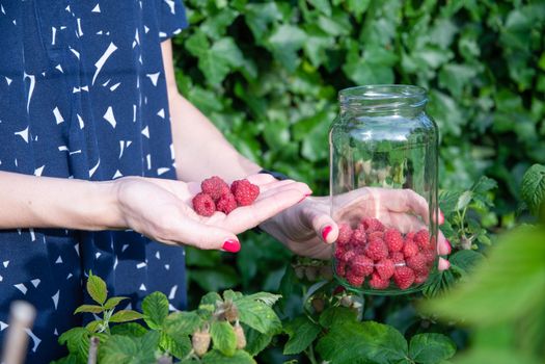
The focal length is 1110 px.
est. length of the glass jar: 19.5 cm
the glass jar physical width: 9.8 cm
